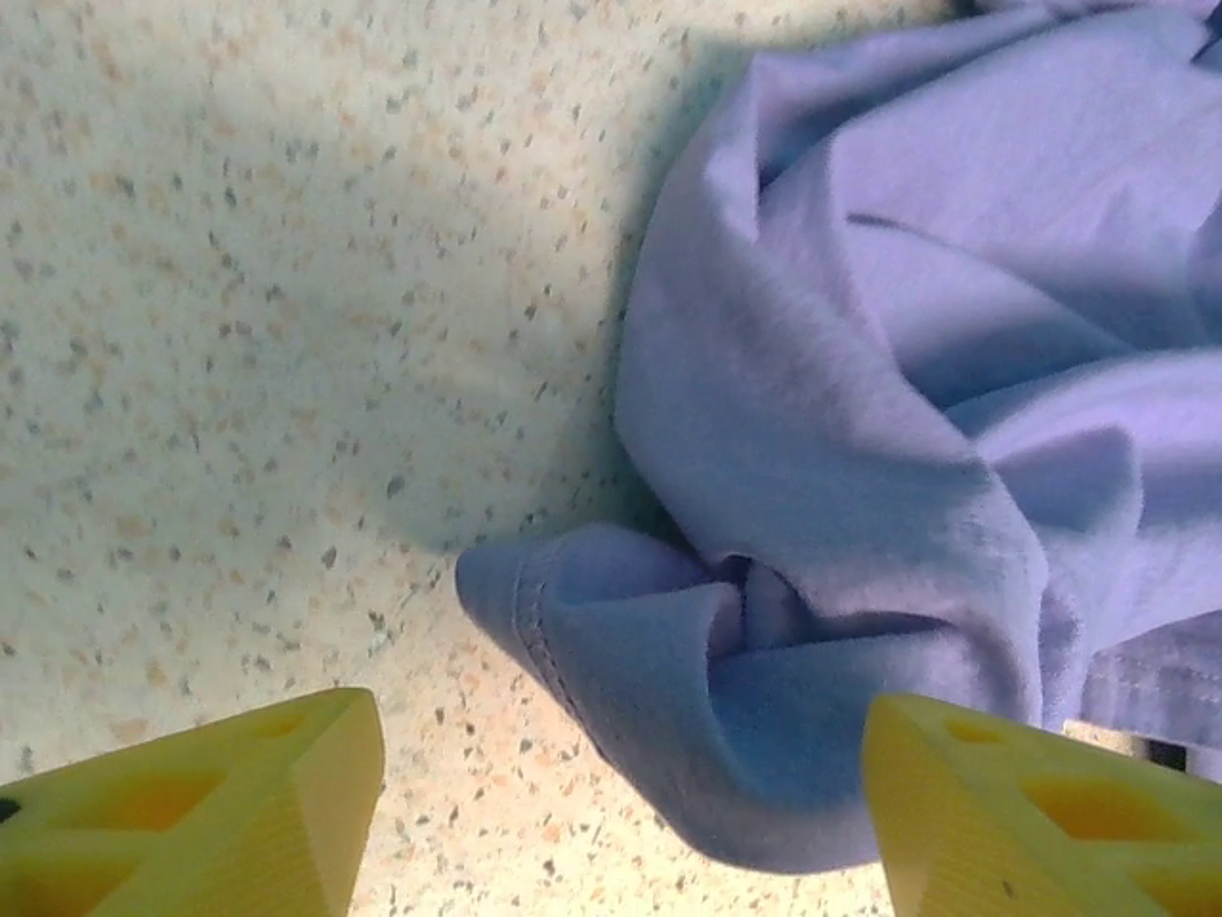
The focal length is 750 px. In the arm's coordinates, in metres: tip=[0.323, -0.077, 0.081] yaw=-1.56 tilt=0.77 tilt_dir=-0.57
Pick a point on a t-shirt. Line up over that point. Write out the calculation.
T-shirt: pixel (860, 383)
Going straight down, the gripper lands at: (465, 666)
Gap right in the image ~ 0.057 m
Gap up in the image ~ 0.054 m
Image right, in the arm's axes = (cos(yaw), sin(yaw)) = (cos(-1.56), sin(-1.56)) = (0.011, -1.000)
Image up, in the arm's axes = (-sin(yaw), cos(yaw)) = (1.000, 0.011)
Move = gap right * image right + gap up * image up = 0.057 * (0.011, -1.000) + 0.054 * (1.000, 0.011) = (0.055, -0.056) m
Goal = tip + move = (0.323, -0.077) + (0.055, -0.056) = (0.378, -0.133) m
Distance to move = sqrt(0.055**2 + (-0.056)**2) = 0.078 m
Lined up to begin with (within 0.02 m)? 0.078 >= 0.02, so no
